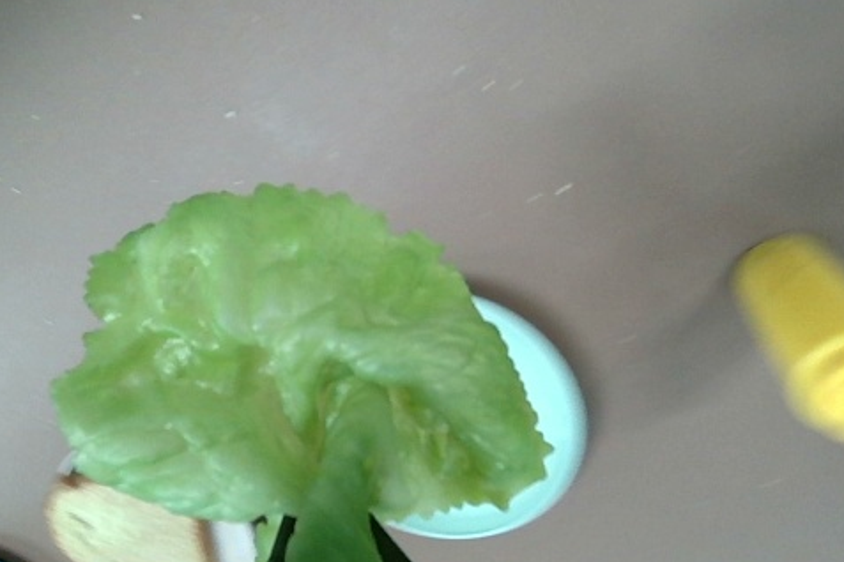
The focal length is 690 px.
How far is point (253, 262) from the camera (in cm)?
14.9
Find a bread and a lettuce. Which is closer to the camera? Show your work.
Bread: at (108, 532), depth ~ 60.0 cm
Lettuce: at (289, 361), depth ~ 14.3 cm
Compare the depths: 14.3 < 60.0
Answer: lettuce
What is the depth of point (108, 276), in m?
0.158
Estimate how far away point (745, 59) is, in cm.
36.5
